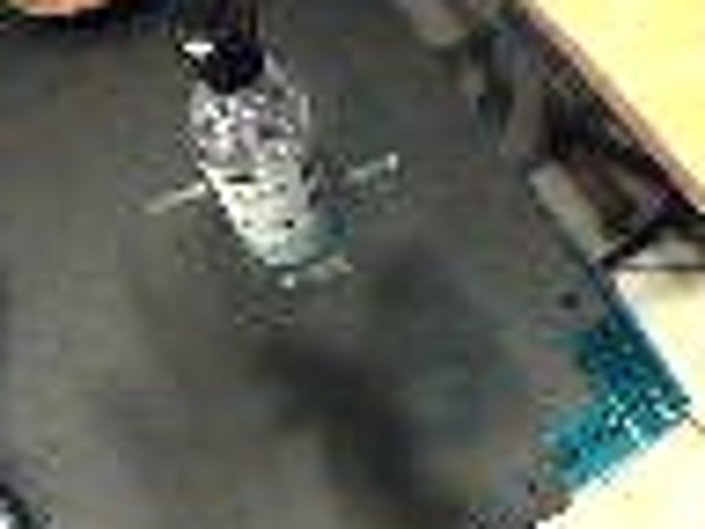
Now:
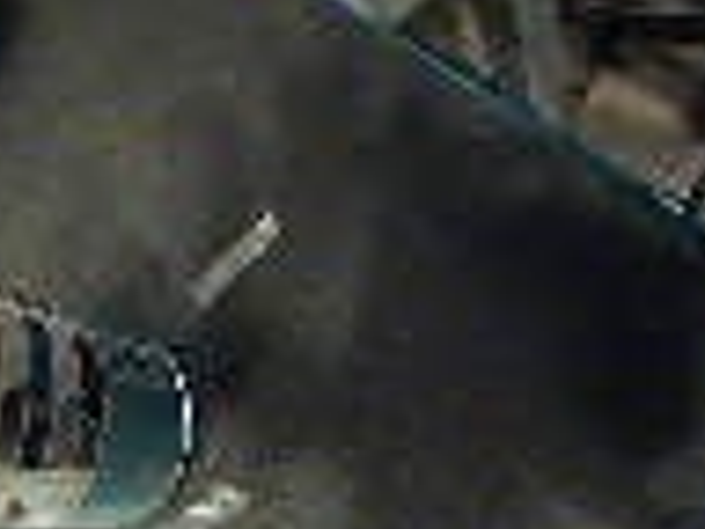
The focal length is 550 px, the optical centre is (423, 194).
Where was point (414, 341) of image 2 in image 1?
[442, 225]
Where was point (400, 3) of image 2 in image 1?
[440, 36]
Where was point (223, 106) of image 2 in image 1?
[377, 94]
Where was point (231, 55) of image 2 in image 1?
[386, 69]
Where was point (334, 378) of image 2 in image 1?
[404, 227]
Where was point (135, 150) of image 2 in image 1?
[319, 92]
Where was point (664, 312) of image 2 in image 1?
[539, 249]
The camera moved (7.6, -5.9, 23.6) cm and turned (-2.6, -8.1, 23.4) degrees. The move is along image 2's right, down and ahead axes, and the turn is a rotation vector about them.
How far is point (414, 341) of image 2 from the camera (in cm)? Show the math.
Match in image 1: (442, 225)
Lens distortion: small
With the camera's turn undone = (442, 225) rotated by (2.6, 8.1, -23.4) degrees = (524, 175)
Parallax in y = 175 - 341 = -166 px
Pixels from centre = 175 - 194 = -19 px
Depth = (focal length * move down - pixels from centre * move ahead) / parallax = (550 * (-5.9) - (-19) * 23.6) / (-166) = (-3245 - (-448.4)) / (-166) = -2796.6 / (-166) = 16.8 cm
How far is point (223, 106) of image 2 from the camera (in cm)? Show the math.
Match in image 1: (377, 94)
Lens distortion: small
With the camera's turn undone = (377, 94) rotated by (2.6, 8.1, -23.4) degrees = (412, 80)
Parallax in x = 412 - 223 = 189 px
Pixels from centre = 412 - 423 = -11 px
Depth = (focal length * move right - pixels from centre * move ahead) / parallax = (550 * 7.6 - (-11) * 23.6) / 189 = (4180 - (-259.6)) / 189 = 4439.6 / 189 = 23.5 cm
